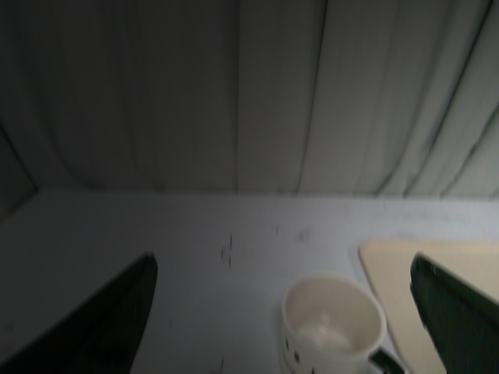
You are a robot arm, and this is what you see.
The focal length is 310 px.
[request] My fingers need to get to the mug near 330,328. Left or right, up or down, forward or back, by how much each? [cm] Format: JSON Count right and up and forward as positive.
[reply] {"right_cm": 8.8, "up_cm": -25.3, "forward_cm": 15.8}
